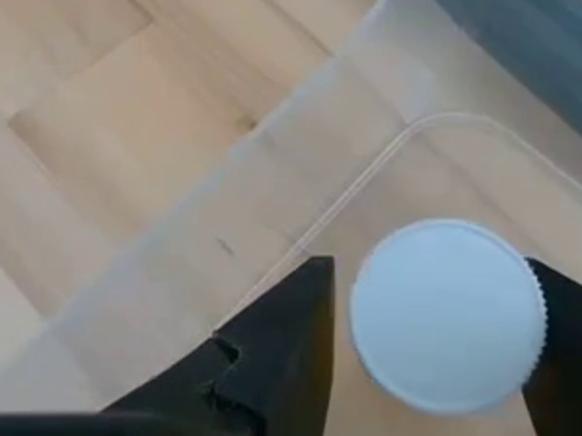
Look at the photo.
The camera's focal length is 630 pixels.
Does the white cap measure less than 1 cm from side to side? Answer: No.
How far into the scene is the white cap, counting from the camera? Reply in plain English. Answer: Around 7.2 cm.
